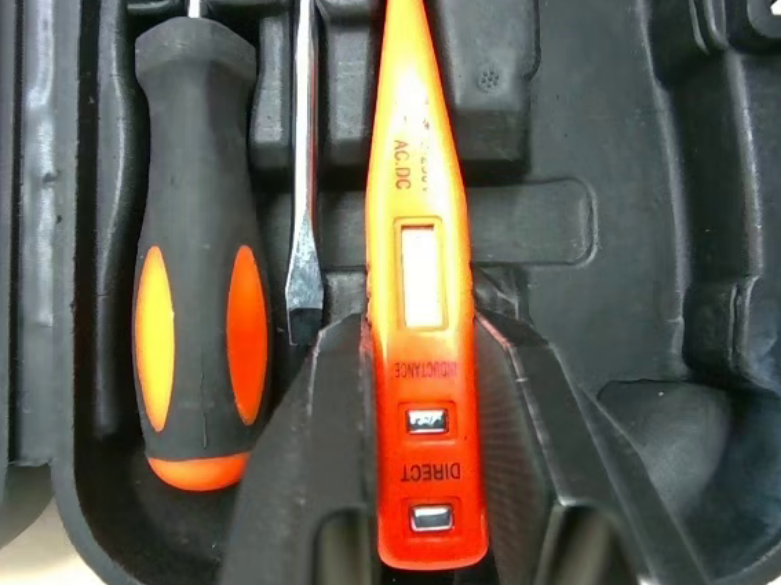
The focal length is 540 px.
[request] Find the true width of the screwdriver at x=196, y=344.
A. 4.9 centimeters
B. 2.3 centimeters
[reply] B
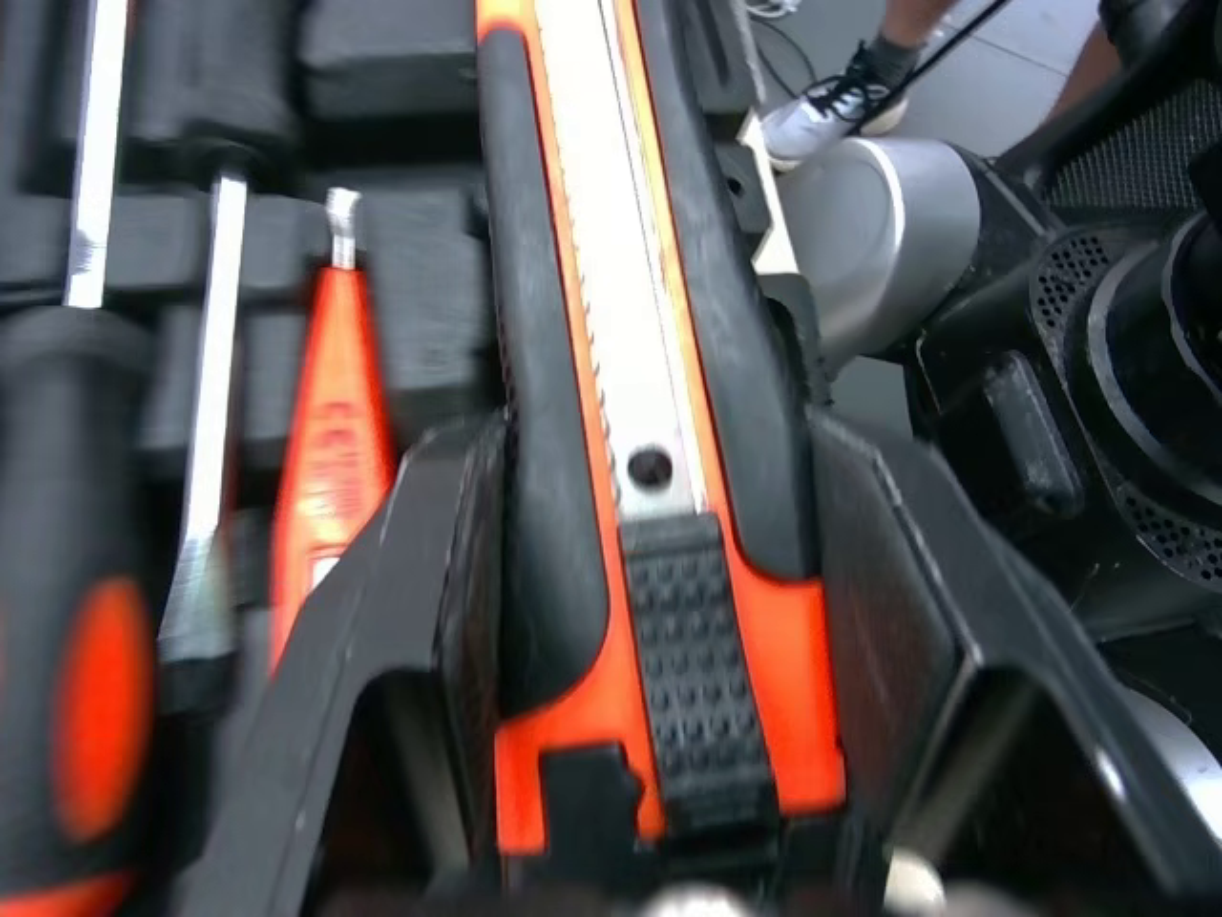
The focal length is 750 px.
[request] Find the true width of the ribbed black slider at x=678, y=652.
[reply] 1.1 centimeters
